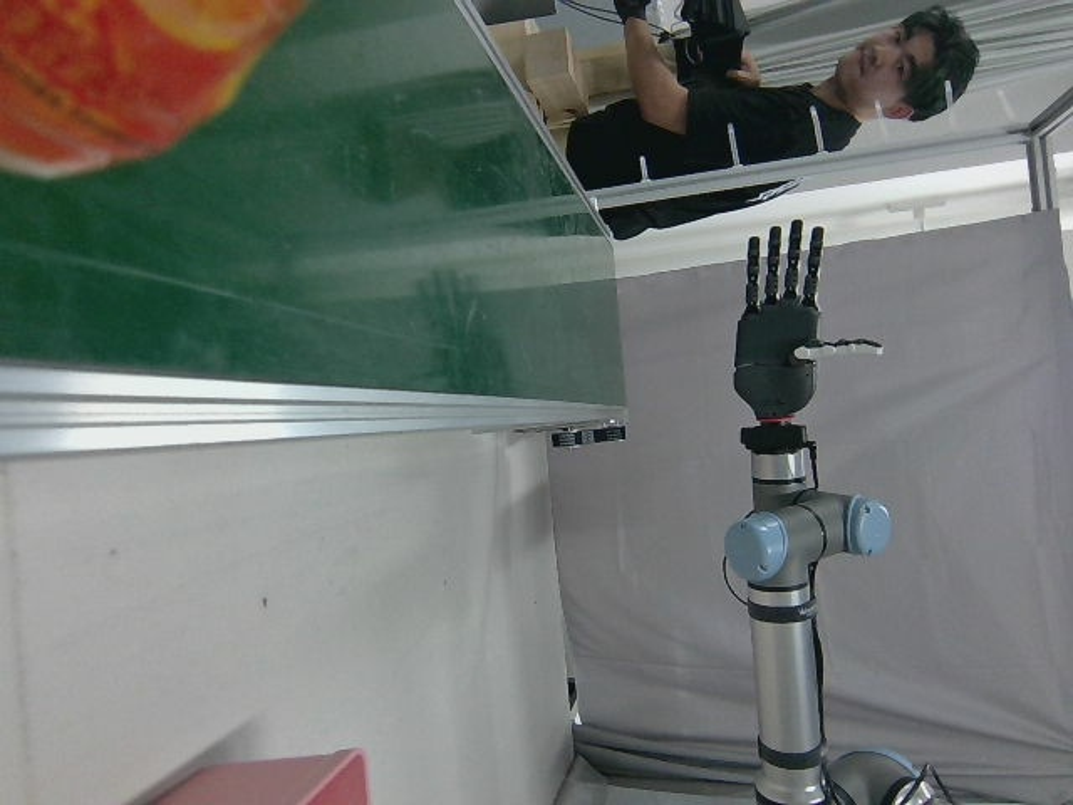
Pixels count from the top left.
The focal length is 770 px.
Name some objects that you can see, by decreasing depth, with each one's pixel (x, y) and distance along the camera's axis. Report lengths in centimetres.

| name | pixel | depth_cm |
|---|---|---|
| black electronic device | [569, 436] | 118.2 |
| red orange package | [86, 86] | 18.1 |

